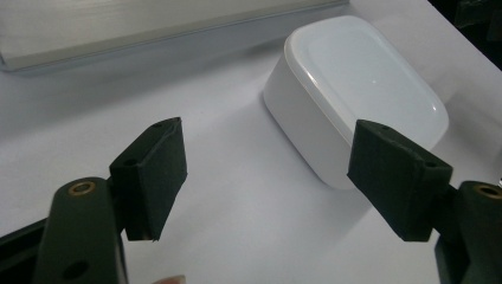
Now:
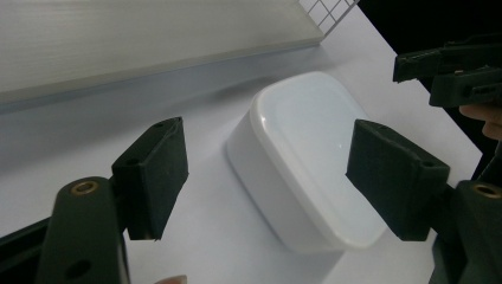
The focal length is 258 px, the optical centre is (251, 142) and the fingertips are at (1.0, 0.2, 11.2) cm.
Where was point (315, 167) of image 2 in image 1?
[351, 98]
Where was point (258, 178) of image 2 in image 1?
[295, 117]
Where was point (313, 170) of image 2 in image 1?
[349, 100]
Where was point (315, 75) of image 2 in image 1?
[346, 18]
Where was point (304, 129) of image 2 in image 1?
[338, 65]
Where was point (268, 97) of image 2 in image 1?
[301, 36]
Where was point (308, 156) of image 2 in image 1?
[343, 88]
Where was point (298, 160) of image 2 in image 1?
[334, 91]
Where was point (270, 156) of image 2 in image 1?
[306, 90]
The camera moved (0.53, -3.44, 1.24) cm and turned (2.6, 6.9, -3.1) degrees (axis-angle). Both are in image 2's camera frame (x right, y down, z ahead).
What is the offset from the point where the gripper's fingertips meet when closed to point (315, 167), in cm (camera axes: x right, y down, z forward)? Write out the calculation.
Match in image 1: (351, 98)
Lens distortion: small
Without the rotation = (351, 98) rotated by (-2.6, -6.9, 3.1) degrees = (318, 116)
Parallax in y = 116 - 167 = -51 px
Pixels from centre = 116 - 142 = -26 px
Depth = (focal length * move down - pixels from centre * move ahead) / parallax = (258 * (-3.44) - (-26) * 1.24) / (-51) = (-887.52 - (-32.24)) / (-51) = -855.28 / (-51) = 16.8 cm
Right of the camera = (x - centre x) * depth / focal length = (315 - 251) * 16.8 / 258 = 4.2 cm
Down from the camera = (y - centre y) * depth / focal length = (167 - 142) * 16.8 / 258 = 1.6 cm
Offset = (right, down, depth) - fingertips = (4.2, 1.6, 16.8) - (1.0, 0.2, 11.2) = (3.2, 1.4, 5.6) cm
Between the fingers? no
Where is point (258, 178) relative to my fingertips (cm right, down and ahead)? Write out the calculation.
Match in image 1: (295, 117)
Lens distortion: small
Without the rotation = (295, 117) rotated by (-2.6, -6.9, 3.1) degrees = (264, 131)
Parallax in y = 131 - 178 = -47 px
Pixels from centre = 131 - 142 = -11 px
Depth = (focal length * move down - pixels from centre * move ahead) / parallax = (258 * (-3.44) - (-11) * 1.24) / (-47) = (-887.52 - (-13.64)) / (-47) = -873.88 / (-47) = 18.6 cm
Right of the camera = (x - centre x) * depth / focal length = (258 - 251) * 18.6 / 258 = 0.5 cm
Down from the camera = (y - centre y) * depth / focal length = (178 - 142) * 18.6 / 258 = 2.6 cm
Offset = (right, down, depth) - fingertips = (0.5, 2.6, 18.6) - (1.0, 0.2, 11.2) = (-0.5, 2.4, 7.4) cm
Between the fingers? no
